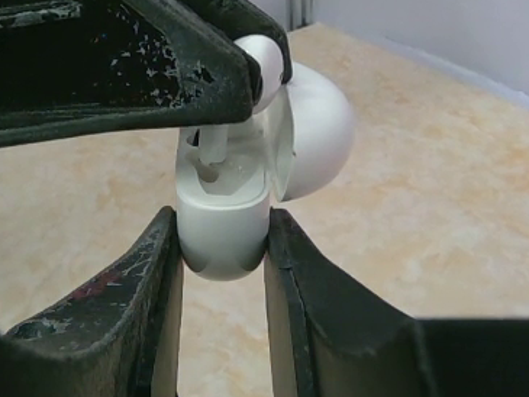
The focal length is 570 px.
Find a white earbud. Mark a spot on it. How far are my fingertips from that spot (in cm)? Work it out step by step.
Where the fingertips would meet: pixel (231, 219), depth ≈ 14.9 cm
White earbud: pixel (290, 151), depth ≈ 11.6 cm
Forward = object depth - fingertip depth = 11.6 - 14.9 = -3.3 cm
Right of the fingertips ≈ 1.3 cm
Down from the fingertips ≈ -1.8 cm
Distance = √(forward² + right² + down²) = √((-3.3)² + 1.3² + (-1.8)²) = 4.0 cm
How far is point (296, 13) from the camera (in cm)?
93.2
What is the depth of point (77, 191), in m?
0.563
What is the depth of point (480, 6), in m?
0.673
